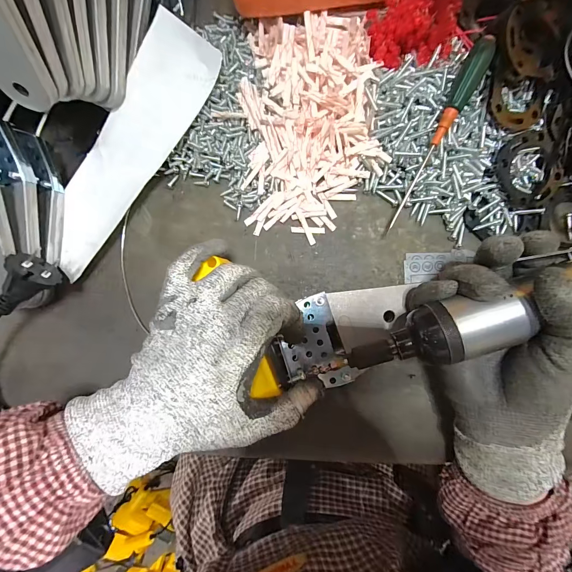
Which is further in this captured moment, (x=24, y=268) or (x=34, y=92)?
(x=24, y=268)

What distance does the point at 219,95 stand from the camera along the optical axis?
0.261 meters

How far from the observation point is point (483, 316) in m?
0.176

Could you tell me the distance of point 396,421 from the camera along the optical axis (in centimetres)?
24.5

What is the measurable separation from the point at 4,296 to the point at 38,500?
0.145 metres

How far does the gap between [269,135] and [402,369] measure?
0.227 m

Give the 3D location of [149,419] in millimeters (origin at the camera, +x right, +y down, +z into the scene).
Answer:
(-82, 80, 181)

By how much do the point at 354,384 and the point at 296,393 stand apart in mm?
74

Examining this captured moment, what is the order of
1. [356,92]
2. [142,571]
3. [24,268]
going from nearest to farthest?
[24,268], [356,92], [142,571]

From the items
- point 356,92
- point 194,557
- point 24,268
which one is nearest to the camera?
point 24,268

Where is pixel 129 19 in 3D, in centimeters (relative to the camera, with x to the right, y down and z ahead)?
(-11.8, -20.2, 23.8)

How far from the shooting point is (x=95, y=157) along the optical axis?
26.6 cm

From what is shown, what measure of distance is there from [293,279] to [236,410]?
0.120 metres

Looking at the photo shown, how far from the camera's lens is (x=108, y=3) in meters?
0.220

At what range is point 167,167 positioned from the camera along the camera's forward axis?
27.3 centimetres

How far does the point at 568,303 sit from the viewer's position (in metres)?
0.152

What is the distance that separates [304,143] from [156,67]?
135mm

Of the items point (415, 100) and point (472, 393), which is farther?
point (415, 100)

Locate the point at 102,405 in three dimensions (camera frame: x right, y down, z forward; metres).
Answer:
(-0.113, 0.074, 0.187)

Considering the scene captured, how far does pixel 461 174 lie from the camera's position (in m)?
0.242

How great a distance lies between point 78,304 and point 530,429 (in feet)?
1.172

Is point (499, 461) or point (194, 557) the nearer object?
point (499, 461)

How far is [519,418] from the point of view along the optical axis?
0.583 feet
